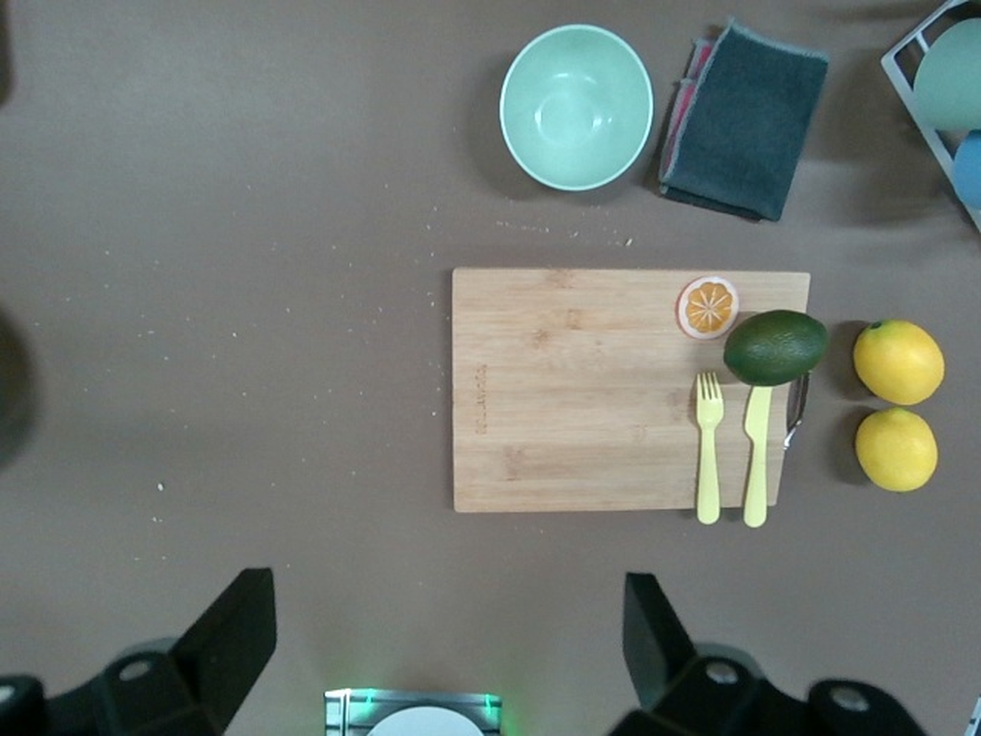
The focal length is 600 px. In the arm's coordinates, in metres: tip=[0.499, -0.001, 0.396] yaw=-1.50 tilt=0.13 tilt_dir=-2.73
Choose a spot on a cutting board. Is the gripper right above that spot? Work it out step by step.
Cutting board: pixel (577, 364)
Where the gripper would land: (458, 335)
Error right in the picture: about 0.108 m
Error up in the picture: about -0.029 m
Picture right, in the arm's axes = (cos(yaw), sin(yaw)) = (cos(-1.50), sin(-1.50)) = (0.071, -0.997)
Picture up, in the arm's axes = (-sin(yaw), cos(yaw)) = (0.997, 0.071)
Move = error right * picture right + error up * picture up = 0.108 * (0.071, -0.997) + (-0.029) * (0.997, 0.071) = (-0.021, -0.110) m
New position = tip + move = (0.499, -0.001) + (-0.021, -0.110) = (0.478, -0.111) m
Length of the move = sqrt((-0.021)^2 + (-0.110)^2) = 0.112 m
Lined up (within 0.02 m)? 0.112 >= 0.02, so no
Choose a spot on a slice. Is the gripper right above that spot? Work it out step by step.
Slice: pixel (710, 299)
Where the gripper would land: (458, 335)
Error right in the picture: about 0.228 m
Error up in the picture: about 0.030 m
Picture right, in the arm's axes = (cos(yaw), sin(yaw)) = (cos(-1.50), sin(-1.50)) = (0.071, -0.997)
Picture up, in the arm's axes = (-sin(yaw), cos(yaw)) = (0.997, 0.071)
Move = error right * picture right + error up * picture up = 0.228 * (0.071, -0.997) + 0.030 * (0.997, 0.071) = (0.046, -0.225) m
New position = tip + move = (0.499, -0.001) + (0.046, -0.225) = (0.545, -0.226) m
Length of the move = sqrt(0.046^2 + (-0.225)^2) = 0.230 m
Lined up (within 0.02 m)? 0.230 >= 0.02, so no
